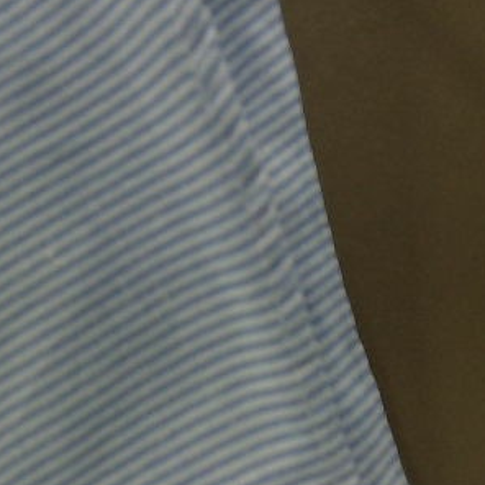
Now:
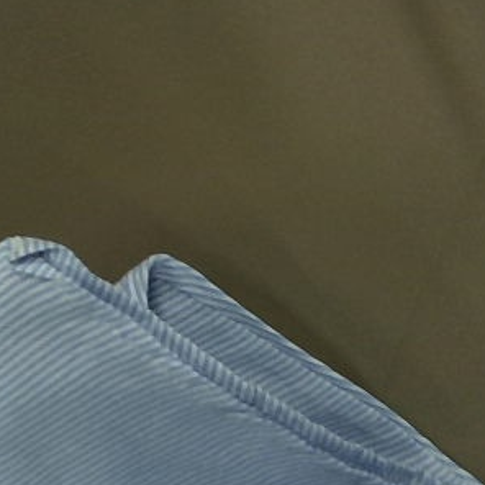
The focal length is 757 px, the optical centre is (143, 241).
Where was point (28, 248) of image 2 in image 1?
out of view
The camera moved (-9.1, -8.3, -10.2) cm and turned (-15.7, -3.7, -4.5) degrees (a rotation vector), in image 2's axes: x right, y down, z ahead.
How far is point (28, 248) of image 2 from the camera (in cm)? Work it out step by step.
In image 1: out of view, so can't triangulate
Depth by eye ≈ 19.4 cm
